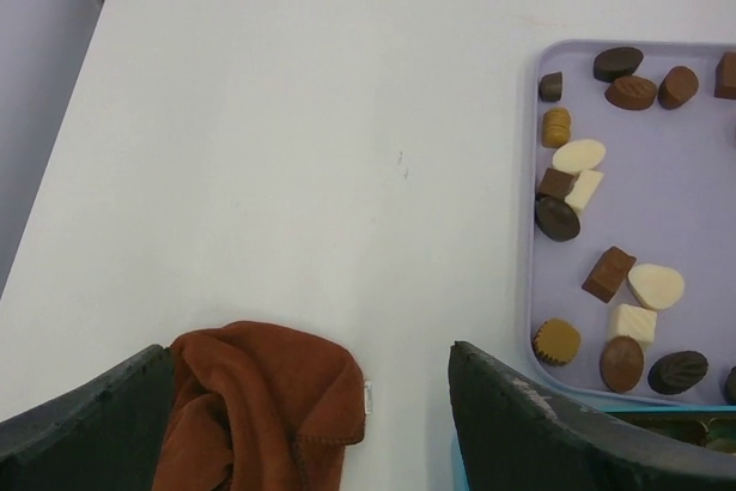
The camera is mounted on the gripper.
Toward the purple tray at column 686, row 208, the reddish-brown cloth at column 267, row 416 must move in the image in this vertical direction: up.
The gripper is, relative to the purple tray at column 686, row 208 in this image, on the left.
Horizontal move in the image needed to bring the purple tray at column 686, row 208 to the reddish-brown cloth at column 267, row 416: left.
